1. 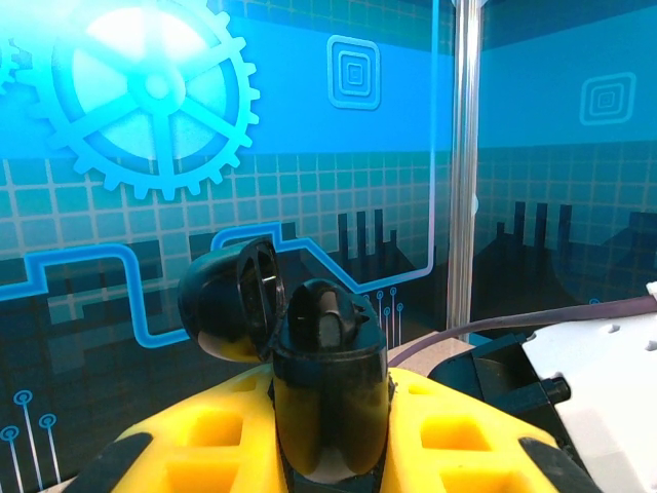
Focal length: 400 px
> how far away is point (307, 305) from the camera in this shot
67 mm
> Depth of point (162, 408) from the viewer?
574 mm
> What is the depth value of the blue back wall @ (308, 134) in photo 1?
657 mm
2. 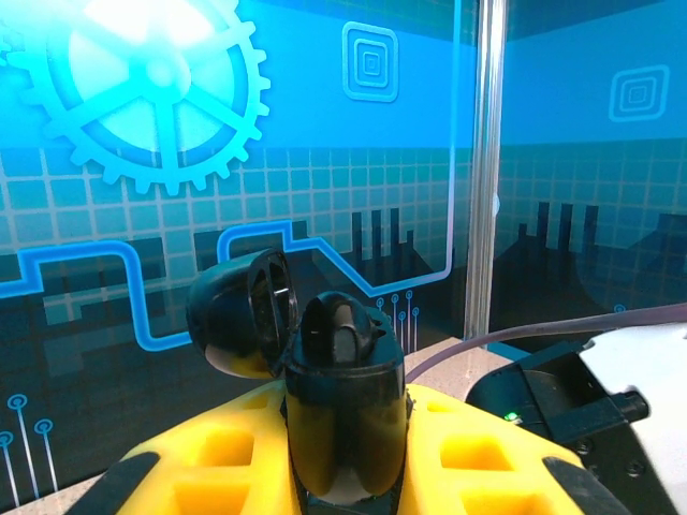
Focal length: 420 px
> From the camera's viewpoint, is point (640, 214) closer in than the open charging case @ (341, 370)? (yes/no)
No
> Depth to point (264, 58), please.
577 mm
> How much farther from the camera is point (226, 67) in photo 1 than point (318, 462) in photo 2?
496 mm
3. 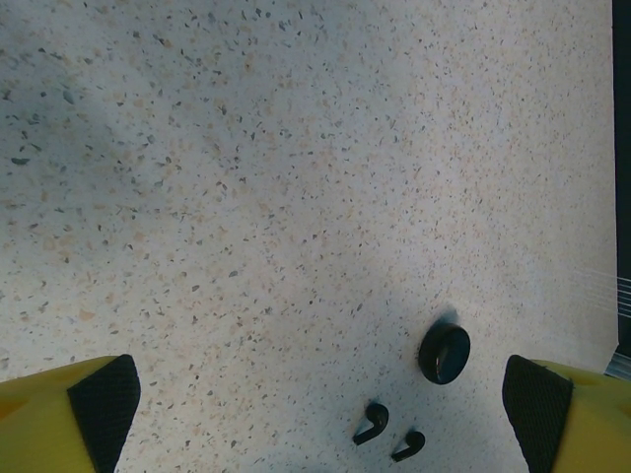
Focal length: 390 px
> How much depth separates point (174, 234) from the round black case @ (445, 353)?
129 mm
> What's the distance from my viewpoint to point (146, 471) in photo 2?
59 mm
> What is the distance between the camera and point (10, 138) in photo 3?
120 mm
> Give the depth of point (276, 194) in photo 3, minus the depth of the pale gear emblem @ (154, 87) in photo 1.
-328 mm
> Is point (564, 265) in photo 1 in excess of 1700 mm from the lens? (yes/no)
No
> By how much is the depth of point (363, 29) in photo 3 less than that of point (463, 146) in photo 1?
647 mm
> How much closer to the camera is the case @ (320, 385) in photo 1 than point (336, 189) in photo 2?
618 mm
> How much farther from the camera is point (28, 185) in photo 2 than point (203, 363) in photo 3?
262 mm
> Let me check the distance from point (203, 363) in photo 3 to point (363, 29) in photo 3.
185 mm
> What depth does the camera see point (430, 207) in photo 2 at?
813 mm
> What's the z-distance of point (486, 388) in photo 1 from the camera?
184 mm
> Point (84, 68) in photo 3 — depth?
128 mm
